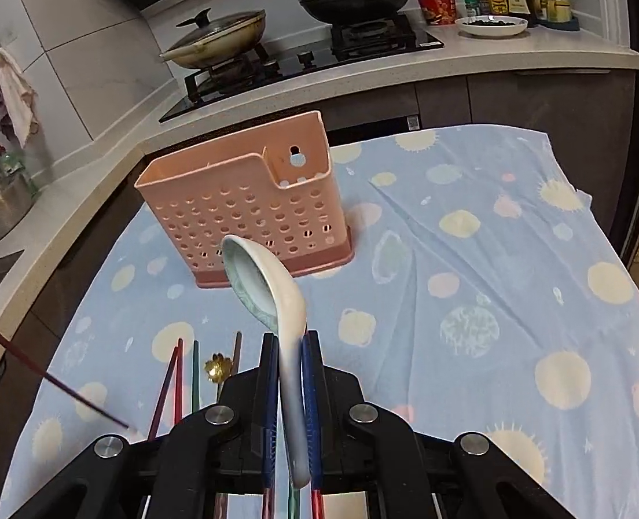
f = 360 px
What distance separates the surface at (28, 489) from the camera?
The surface at (28, 489) is at a depth of 9.1 in.
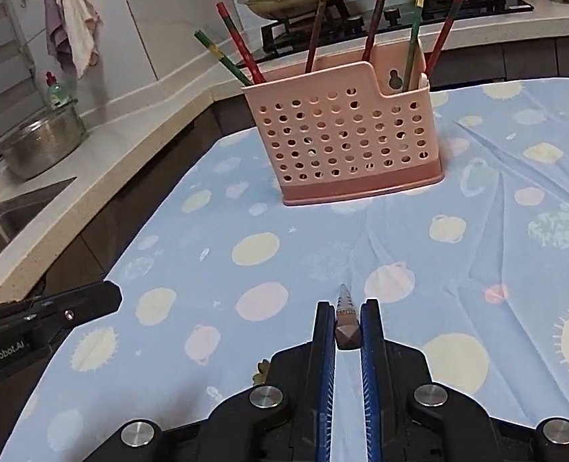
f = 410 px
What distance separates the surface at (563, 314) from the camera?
The surface at (563, 314) is at a depth of 9.2 in.
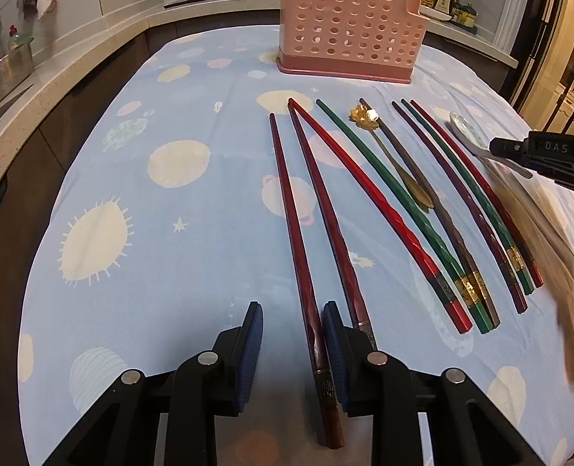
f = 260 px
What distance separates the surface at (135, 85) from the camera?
The surface at (135, 85) is at a depth of 10.6 in.
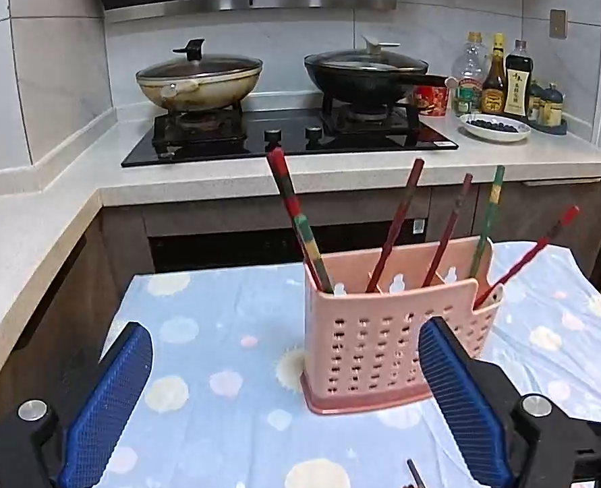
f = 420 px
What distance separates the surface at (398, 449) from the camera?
The surface at (398, 449) is at a depth of 13.2 in.
